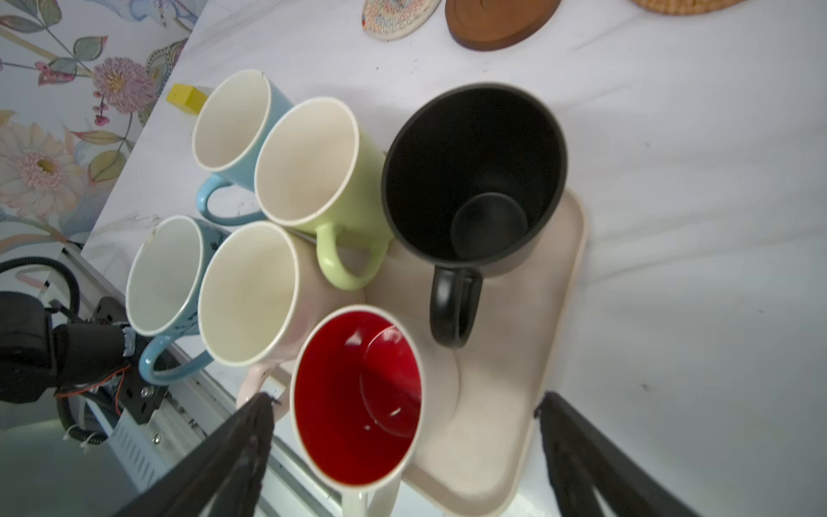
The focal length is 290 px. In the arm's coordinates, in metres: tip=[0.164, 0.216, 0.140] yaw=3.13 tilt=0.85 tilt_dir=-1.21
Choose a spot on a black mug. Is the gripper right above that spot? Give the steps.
Black mug: at (475, 164)
Where the gripper would land: (474, 378)
Gap right in the picture ≈ 0.017 m
Gap up in the picture ≈ 0.134 m
Picture right, in the arm's axes = (cos(yaw), sin(yaw)) = (cos(3.13), sin(3.13)) = (-1.000, 0.012)
Picture up, in the arm's axes = (-sin(yaw), cos(yaw)) = (-0.012, -1.000)
Move = gap right × picture right + gap up × picture up = 0.017 × (-1.000, 0.012) + 0.134 × (-0.012, -1.000) = (-0.019, -0.134) m
New position = tip + move = (0.164, 0.216) + (-0.019, -0.134) = (0.145, 0.082) m
Distance to move = √((-0.019)² + (-0.134)²) = 0.135 m
Lined up (within 0.02 m)? 0.135 ≥ 0.02, so no
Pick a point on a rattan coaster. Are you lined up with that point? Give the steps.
Rattan coaster: at (392, 18)
Where the gripper would land: (474, 378)
Gap right in the picture ≈ -0.065 m
Gap up in the picture ≈ 0.349 m
Picture right, in the arm's axes = (cos(yaw), sin(yaw)) = (cos(3.13), sin(3.13)) = (-1.000, 0.012)
Picture up, in the arm's axes = (-sin(yaw), cos(yaw)) = (-0.012, -1.000)
Move = gap right × picture right + gap up × picture up = -0.065 × (-1.000, 0.012) + 0.349 × (-0.012, -1.000) = (0.061, -0.350) m
New position = tip + move = (0.164, 0.216) + (0.061, -0.350) = (0.225, -0.134) m
Distance to move = √(0.061² + (-0.350)²) = 0.355 m
Lined up (within 0.02 m)? 0.355 ≥ 0.02, so no
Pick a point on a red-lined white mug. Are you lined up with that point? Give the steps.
Red-lined white mug: at (374, 388)
Where the gripper would land: (474, 378)
Gap right in the picture ≈ -0.077 m
Gap up in the picture ≈ -0.009 m
Picture right, in the arm's axes = (cos(yaw), sin(yaw)) = (cos(3.13), sin(3.13)) = (-1.000, 0.012)
Picture up, in the arm's axes = (-sin(yaw), cos(yaw)) = (-0.012, -1.000)
Move = gap right × picture right + gap up × picture up = -0.077 × (-1.000, 0.012) + (-0.009) × (-0.012, -1.000) = (0.077, 0.008) m
New position = tip + move = (0.164, 0.216) + (0.077, 0.008) = (0.241, 0.224) m
Distance to move = √(0.077² + 0.008²) = 0.077 m
Lined up (within 0.02 m)? 0.077 ≥ 0.02, so no
